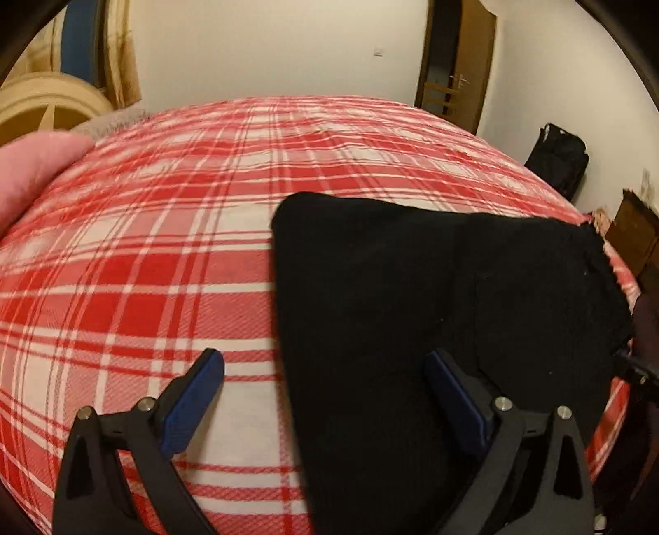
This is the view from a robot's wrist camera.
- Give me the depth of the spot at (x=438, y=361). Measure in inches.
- Roughly 4 in.
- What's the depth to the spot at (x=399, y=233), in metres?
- 0.16 m or so.
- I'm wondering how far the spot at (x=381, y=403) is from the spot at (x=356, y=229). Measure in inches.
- Around 4 in, point to point.
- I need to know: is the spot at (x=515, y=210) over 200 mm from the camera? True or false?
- true
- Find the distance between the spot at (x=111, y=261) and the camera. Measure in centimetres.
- Estimated at 16 cm.
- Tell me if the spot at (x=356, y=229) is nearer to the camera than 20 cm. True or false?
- true
